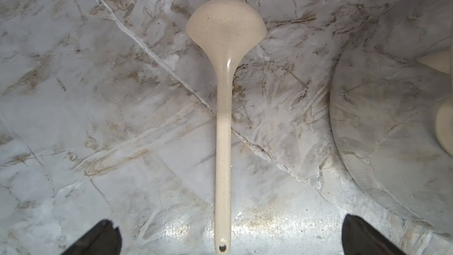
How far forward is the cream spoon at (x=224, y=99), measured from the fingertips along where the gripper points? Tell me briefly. Roughly 5.8 inches ahead of the tips.
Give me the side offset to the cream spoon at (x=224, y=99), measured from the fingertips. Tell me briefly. 0.3 inches to the left, roughly.
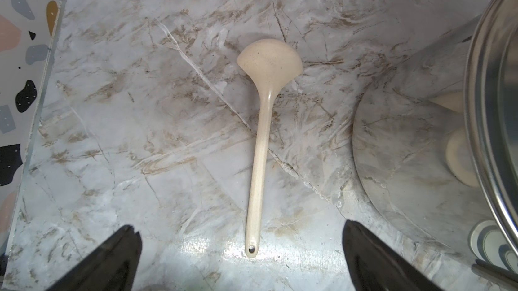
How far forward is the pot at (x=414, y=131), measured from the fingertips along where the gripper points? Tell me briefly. Roughly 4.0 inches ahead of the tips.
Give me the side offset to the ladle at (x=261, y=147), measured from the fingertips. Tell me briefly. 1.0 inches to the right, roughly.
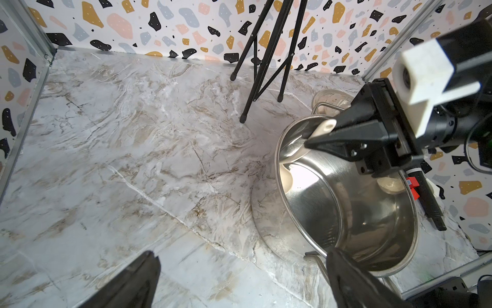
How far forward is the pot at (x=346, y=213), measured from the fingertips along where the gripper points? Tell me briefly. Roughly 10.4 inches ahead of the tips.
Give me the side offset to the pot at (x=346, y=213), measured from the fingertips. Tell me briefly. 10.1 inches to the right, roughly.
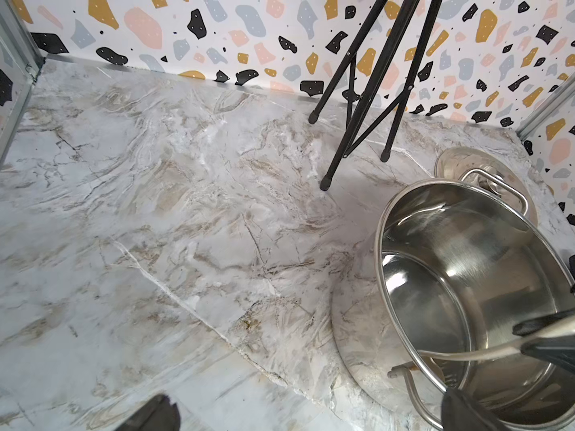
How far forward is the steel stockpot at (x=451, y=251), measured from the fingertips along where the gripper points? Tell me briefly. Roughly 12.9 inches ahead of the tips.
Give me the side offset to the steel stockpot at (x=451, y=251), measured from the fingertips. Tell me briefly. 9.0 inches to the right, roughly.
